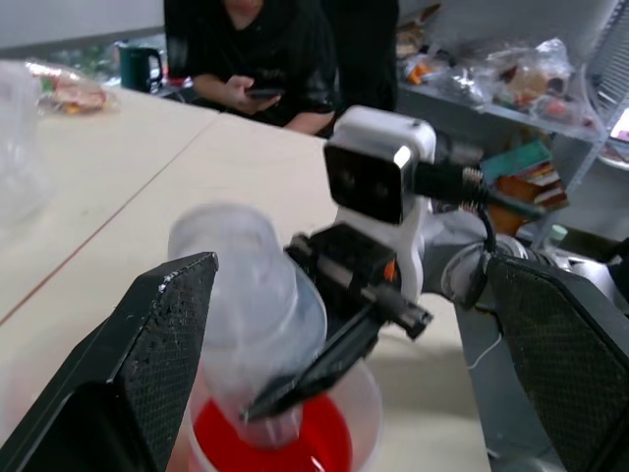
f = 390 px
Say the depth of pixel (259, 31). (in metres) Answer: 0.942 m
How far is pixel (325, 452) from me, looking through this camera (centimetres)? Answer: 21.7 cm
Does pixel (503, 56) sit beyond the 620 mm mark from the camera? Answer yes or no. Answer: yes
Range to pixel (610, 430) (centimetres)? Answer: 6.0 cm
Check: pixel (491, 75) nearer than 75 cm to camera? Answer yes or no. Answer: no
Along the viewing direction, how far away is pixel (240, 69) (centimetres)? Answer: 98.4 cm
